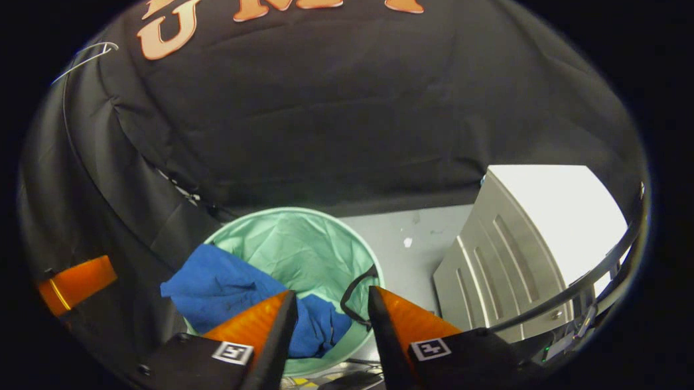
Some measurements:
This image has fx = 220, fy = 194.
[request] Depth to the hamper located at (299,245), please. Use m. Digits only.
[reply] 0.610
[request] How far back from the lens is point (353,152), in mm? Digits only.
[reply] 992
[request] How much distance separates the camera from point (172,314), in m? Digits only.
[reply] 0.621
